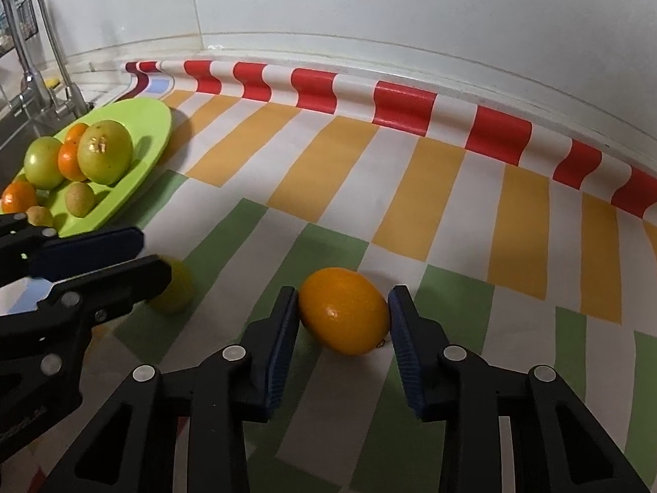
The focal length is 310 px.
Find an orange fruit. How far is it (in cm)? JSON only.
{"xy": [343, 309], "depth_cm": 10.8}
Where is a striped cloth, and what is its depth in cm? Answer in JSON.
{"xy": [530, 270], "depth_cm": 15.1}
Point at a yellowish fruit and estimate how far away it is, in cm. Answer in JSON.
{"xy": [177, 295], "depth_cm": 13.1}
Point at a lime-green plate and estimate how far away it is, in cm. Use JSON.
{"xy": [146, 117], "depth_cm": 24.2}
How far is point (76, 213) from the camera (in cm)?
16.1
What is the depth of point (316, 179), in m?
0.20
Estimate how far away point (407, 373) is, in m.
0.08
